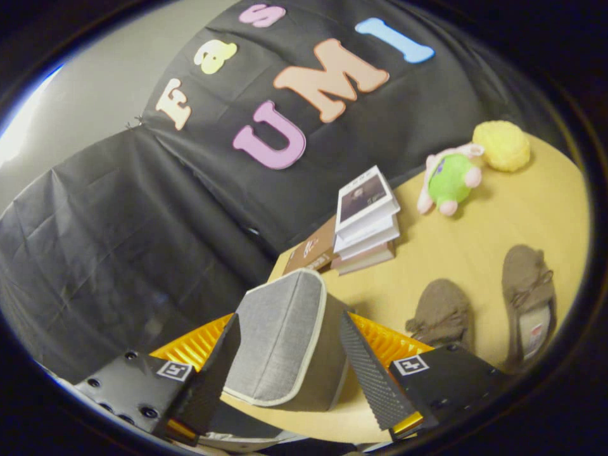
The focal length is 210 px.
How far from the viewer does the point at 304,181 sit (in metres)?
0.969

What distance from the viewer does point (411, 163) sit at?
0.742m

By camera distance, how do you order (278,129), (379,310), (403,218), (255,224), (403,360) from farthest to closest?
(255,224), (278,129), (403,218), (379,310), (403,360)

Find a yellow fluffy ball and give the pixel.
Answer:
(501, 145)

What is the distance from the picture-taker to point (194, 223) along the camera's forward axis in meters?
0.991

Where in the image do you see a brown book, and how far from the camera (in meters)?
(314,249), 0.644 meters

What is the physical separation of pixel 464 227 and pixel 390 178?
1.737 feet

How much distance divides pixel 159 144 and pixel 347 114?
3.810 feet

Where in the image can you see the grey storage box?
[280,341]

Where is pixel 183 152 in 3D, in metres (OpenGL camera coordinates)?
(-0.701, 0.523, -1.012)

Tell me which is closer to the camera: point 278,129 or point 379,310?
point 379,310

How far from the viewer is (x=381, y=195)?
1.634ft

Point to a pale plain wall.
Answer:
[95, 83]

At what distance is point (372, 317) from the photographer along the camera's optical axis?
385 millimetres

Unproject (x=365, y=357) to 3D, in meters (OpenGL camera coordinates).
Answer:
(0.033, -0.075, -0.083)

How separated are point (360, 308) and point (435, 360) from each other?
1.313ft

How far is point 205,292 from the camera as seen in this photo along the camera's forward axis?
82.2cm

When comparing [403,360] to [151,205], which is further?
[151,205]

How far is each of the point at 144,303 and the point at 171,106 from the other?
1236 millimetres

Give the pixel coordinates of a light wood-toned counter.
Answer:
[501, 215]

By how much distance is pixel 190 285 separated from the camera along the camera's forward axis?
79.0 centimetres

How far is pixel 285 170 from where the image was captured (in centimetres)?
96.2

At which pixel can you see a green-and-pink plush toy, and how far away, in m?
(449,181), 0.363 m
